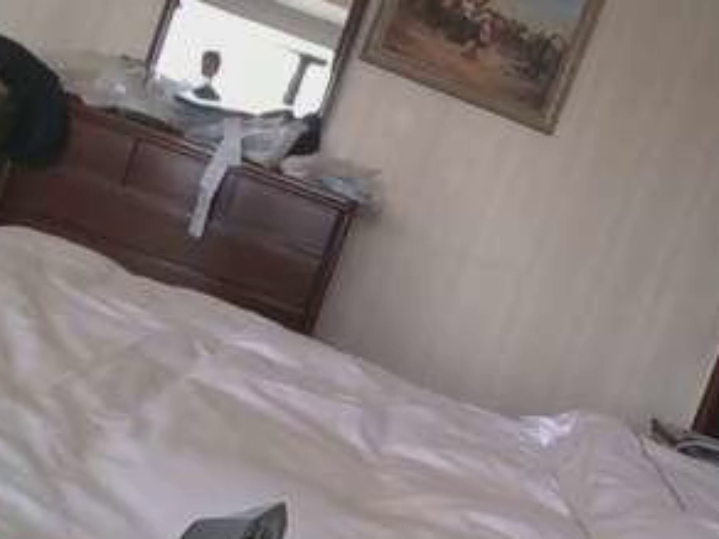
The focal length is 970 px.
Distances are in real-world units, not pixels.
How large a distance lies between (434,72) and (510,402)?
1.364 metres

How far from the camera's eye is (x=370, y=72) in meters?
3.835

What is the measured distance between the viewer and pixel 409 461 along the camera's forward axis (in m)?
1.276

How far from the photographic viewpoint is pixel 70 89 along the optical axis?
3482 mm

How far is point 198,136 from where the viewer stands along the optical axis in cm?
342.9

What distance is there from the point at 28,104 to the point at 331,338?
1.407 metres

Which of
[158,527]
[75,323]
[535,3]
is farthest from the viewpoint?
[535,3]

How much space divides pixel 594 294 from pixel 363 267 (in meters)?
0.946

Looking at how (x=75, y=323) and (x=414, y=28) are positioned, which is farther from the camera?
(x=414, y=28)

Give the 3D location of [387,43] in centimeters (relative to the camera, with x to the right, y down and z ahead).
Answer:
(11.9, -88.5, 381.1)

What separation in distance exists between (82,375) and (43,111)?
239.0 cm

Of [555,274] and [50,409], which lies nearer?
[50,409]

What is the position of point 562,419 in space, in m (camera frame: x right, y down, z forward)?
(0.417, 0.308, 1.932)

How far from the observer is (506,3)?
3.786 metres

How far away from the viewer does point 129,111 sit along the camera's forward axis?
3.444m

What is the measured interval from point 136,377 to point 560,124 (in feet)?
9.622

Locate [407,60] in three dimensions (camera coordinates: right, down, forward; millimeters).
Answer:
(196, -820, 3814)

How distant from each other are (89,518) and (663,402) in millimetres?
3443

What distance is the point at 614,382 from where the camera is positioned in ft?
12.730

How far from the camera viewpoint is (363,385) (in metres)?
1.689

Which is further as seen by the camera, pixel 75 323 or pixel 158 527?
pixel 75 323

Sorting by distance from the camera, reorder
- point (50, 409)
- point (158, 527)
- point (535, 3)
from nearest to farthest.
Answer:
point (158, 527)
point (50, 409)
point (535, 3)

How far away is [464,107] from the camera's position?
3831 mm
